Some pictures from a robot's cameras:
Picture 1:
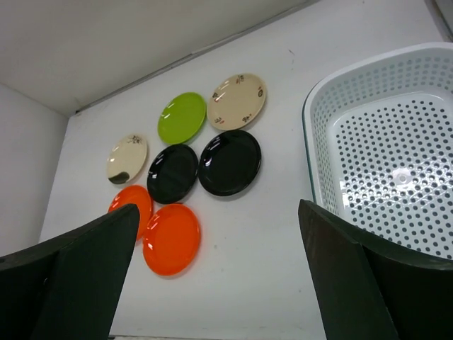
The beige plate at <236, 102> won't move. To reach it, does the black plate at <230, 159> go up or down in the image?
Up
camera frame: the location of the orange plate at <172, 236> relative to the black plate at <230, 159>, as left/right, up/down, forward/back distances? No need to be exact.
Left: 124mm, down: 165mm, forward: 2mm
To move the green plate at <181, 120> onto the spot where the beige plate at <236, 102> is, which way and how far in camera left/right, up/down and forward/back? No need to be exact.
Right: 139mm, up: 29mm, back: 66mm
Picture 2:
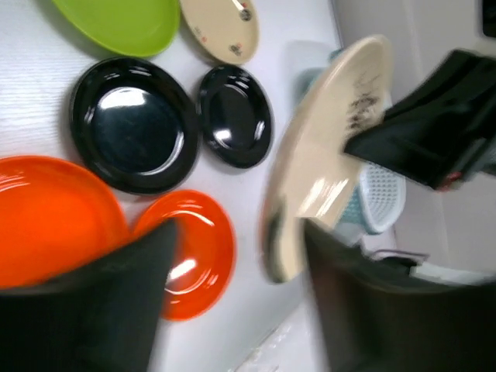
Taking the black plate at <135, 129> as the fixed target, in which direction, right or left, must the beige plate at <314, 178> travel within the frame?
Left
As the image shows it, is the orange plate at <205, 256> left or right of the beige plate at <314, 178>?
Left
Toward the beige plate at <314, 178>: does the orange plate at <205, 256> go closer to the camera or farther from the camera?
Closer
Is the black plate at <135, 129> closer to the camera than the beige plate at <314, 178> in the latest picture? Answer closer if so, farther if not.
Farther
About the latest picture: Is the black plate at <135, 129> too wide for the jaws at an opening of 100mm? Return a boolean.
True
